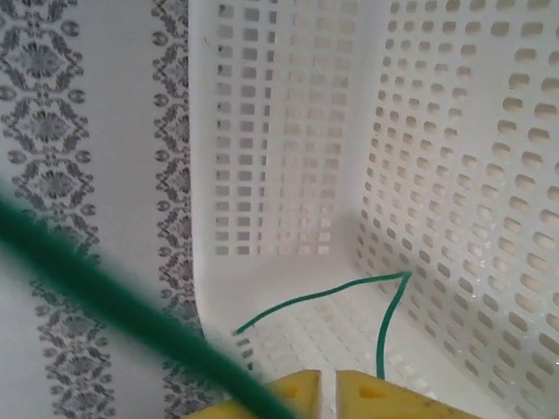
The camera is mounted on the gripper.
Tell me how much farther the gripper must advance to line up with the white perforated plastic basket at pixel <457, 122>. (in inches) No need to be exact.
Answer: 5 in
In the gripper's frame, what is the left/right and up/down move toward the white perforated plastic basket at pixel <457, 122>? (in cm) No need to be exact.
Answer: 6 cm right, then 3 cm up
